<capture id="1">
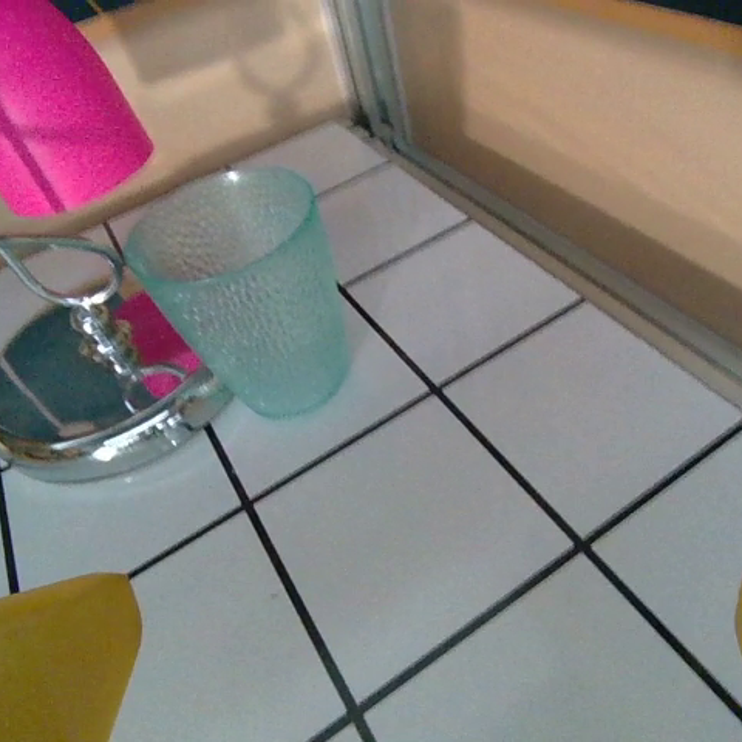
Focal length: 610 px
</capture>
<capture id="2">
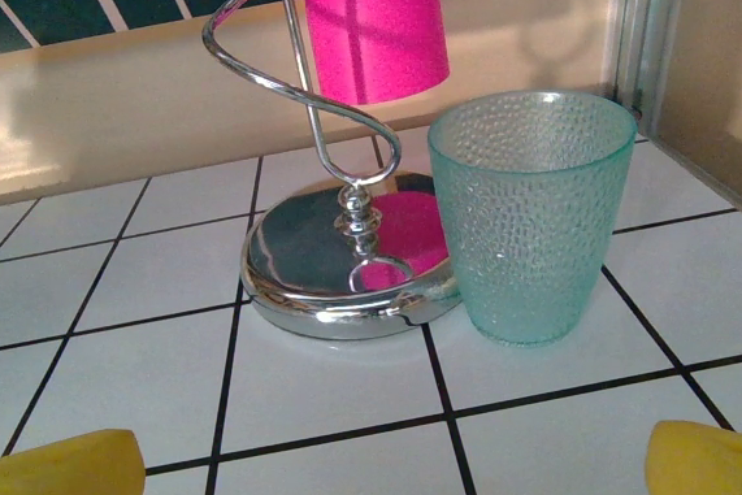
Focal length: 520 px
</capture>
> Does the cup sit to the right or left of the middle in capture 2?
right
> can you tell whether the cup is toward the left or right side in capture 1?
left
